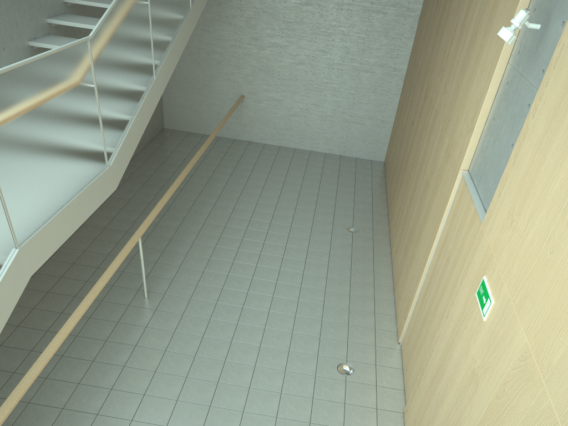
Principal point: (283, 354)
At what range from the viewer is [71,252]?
20.3 feet

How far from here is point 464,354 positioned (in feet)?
10.7

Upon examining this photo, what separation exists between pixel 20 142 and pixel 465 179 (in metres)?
3.38

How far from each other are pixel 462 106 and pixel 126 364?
4.09 metres

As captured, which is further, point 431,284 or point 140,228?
point 140,228

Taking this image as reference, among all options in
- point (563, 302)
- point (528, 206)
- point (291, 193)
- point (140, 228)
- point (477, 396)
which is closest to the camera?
point (563, 302)

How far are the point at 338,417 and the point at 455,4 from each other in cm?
497

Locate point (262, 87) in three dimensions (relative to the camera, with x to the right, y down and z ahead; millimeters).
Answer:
(-418, -5210, 9224)

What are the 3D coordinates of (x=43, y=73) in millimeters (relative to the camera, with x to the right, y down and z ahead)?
(-1633, -1905, 3200)

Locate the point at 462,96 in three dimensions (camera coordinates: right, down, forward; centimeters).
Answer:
(168, -242, 443)

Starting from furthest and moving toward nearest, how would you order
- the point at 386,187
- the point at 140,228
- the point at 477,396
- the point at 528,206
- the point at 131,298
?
1. the point at 386,187
2. the point at 131,298
3. the point at 140,228
4. the point at 477,396
5. the point at 528,206

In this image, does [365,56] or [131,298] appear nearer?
[131,298]

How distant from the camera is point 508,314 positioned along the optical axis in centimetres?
267

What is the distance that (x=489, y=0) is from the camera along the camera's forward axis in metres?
4.08

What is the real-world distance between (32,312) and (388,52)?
764 centimetres

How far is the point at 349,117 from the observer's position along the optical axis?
9.38 metres

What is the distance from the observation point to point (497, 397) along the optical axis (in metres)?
2.63

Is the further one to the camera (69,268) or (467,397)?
(69,268)

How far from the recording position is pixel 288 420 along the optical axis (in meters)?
4.49

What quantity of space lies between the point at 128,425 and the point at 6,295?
1570 millimetres

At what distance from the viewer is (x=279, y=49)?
345 inches

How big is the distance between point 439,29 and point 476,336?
17.2ft

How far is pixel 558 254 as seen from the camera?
7.31 ft
